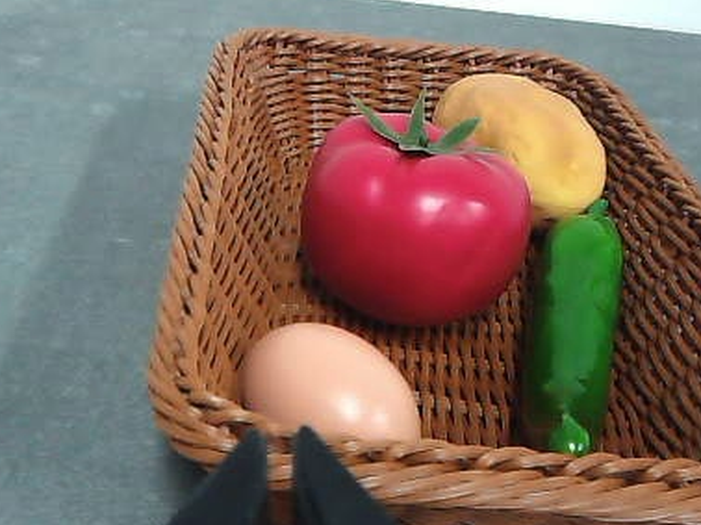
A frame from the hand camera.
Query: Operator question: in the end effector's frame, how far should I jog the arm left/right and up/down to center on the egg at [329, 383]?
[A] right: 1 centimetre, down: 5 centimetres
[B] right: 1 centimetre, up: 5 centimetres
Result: A
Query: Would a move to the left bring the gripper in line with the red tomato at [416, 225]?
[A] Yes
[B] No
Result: B
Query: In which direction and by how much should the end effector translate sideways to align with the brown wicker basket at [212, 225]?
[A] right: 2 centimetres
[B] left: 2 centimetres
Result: B
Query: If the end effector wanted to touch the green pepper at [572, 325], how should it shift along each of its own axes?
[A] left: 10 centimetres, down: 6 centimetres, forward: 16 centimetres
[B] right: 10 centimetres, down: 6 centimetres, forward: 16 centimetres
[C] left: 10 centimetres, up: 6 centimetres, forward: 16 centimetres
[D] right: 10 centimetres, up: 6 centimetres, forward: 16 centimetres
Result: B
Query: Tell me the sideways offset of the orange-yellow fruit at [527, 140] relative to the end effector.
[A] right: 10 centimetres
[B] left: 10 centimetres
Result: A
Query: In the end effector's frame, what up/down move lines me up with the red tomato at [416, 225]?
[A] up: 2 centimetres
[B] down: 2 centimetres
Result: B
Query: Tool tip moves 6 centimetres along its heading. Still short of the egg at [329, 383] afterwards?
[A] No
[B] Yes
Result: B
